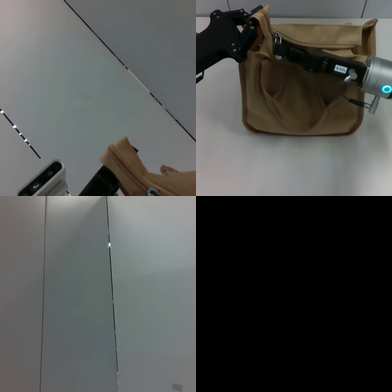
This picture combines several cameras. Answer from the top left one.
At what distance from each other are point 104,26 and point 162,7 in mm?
251

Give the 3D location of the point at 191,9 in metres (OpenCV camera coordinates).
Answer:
(0.203, -0.193, 0.550)

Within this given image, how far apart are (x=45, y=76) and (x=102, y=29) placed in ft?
0.81

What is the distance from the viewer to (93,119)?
31.64 inches

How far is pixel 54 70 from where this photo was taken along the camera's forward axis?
32.52 inches

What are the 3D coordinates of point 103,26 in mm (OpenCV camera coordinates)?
(18, -236, 816)

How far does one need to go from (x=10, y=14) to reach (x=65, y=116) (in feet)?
1.32

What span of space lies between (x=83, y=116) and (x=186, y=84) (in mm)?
327

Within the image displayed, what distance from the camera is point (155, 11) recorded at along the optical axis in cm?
62.3

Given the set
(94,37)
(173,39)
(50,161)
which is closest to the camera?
(173,39)

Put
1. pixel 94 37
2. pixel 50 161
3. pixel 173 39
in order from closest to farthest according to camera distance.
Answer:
pixel 173 39
pixel 50 161
pixel 94 37

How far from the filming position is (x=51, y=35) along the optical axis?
2.798 feet

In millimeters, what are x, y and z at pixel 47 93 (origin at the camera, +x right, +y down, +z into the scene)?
(-166, -15, 804)

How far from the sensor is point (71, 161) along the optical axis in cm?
75.9

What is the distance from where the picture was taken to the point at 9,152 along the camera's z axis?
2.426 ft

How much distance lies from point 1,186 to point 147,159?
1.461ft

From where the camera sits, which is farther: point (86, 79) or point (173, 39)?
point (86, 79)

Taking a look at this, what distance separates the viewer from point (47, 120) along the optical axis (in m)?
0.78

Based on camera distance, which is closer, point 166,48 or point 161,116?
point 166,48

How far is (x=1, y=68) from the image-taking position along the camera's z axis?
0.80 m

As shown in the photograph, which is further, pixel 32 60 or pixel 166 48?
pixel 32 60

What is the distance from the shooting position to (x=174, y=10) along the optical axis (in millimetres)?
582

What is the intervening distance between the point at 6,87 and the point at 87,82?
261 mm
